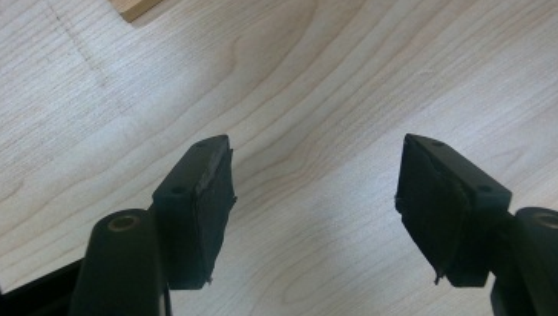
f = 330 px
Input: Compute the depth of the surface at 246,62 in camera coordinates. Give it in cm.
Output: 17.7 cm
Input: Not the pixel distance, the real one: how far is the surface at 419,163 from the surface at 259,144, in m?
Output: 0.095 m
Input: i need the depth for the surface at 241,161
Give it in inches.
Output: 7.0 in
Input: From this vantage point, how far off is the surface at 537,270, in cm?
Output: 5.8 cm
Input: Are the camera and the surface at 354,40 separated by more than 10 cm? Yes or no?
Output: yes
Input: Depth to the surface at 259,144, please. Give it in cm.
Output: 17.7 cm
